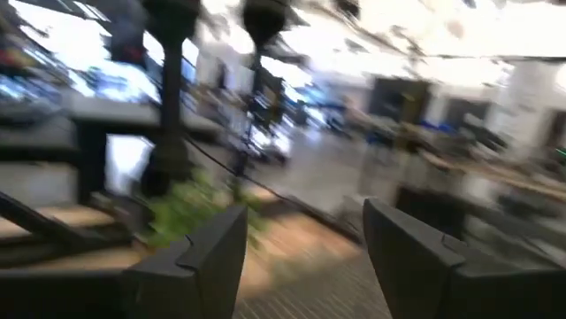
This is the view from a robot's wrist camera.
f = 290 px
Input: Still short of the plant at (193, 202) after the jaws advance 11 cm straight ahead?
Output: yes
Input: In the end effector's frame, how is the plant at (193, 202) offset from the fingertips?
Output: 12.6 cm to the left, 12.8 cm down and 23.9 cm forward
